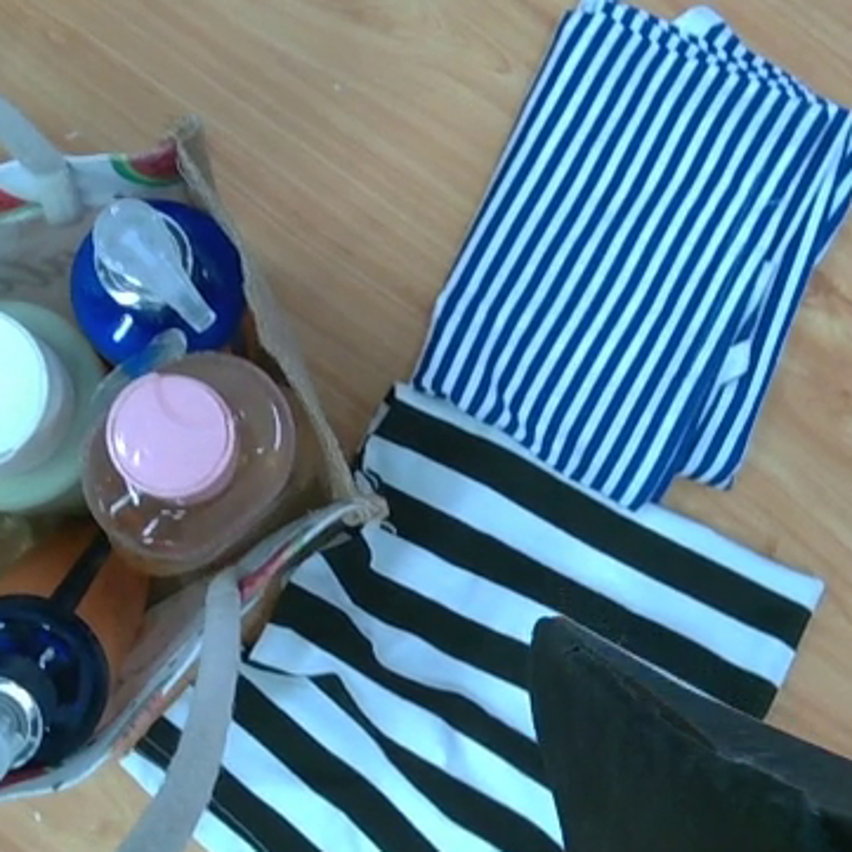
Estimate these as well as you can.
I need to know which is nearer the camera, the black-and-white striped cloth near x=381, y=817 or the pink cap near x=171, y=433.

the pink cap

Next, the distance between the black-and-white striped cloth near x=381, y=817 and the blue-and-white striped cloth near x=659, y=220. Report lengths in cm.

roughly 29.6 centimetres

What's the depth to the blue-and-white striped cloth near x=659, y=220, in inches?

roughly 16.2 inches

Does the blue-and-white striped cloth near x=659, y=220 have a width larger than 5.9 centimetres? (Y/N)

Y

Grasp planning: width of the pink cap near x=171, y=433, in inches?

roughly 1.2 inches

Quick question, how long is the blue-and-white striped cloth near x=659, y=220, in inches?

roughly 8.6 inches

